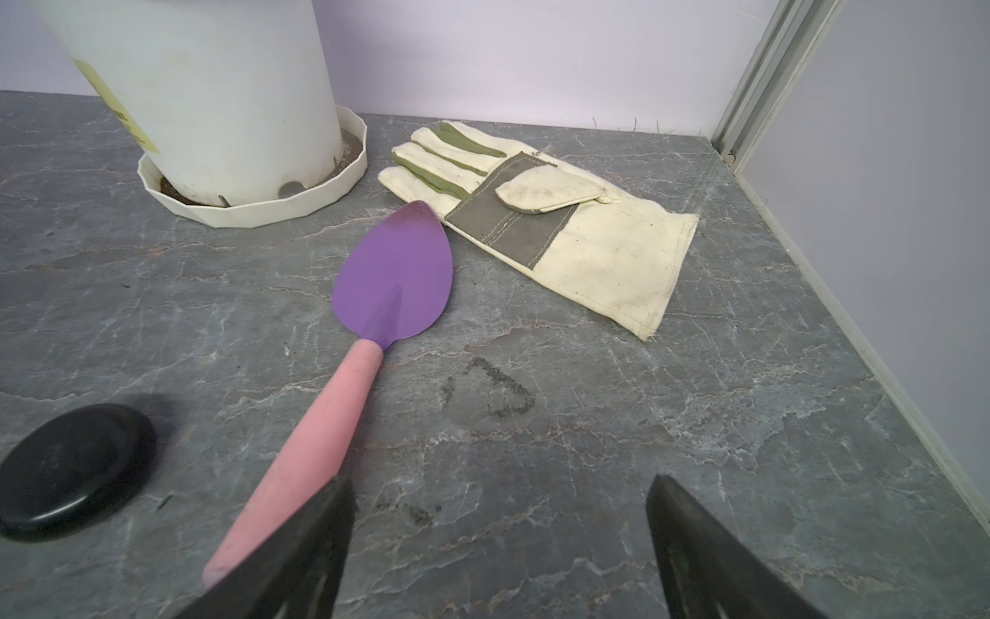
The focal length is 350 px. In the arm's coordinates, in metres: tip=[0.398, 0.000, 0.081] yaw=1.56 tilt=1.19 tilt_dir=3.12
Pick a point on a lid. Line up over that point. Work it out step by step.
Lid: at (94, 467)
Going straight down, the gripper lands at: (491, 543)
Gap right in the image ≈ -0.158 m
Gap up in the image ≈ 0.020 m
Image right, in the arm's axes = (cos(yaw), sin(yaw)) = (cos(1.56), sin(1.56)) = (0.011, 1.000)
Image up, in the arm's axes = (-sin(yaw), cos(yaw)) = (-1.000, 0.011)
Move = gap right × image right + gap up × image up = -0.158 × (0.011, 1.000) + 0.020 × (-1.000, 0.011) = (-0.022, -0.158) m
Target = tip + move = (0.398, 0.000) + (-0.022, -0.158) = (0.376, -0.158) m
Distance to move = √((-0.022)² + (-0.158)²) = 0.160 m
Lined up to begin with (within 0.02 m)? 0.160 ≥ 0.02, so no
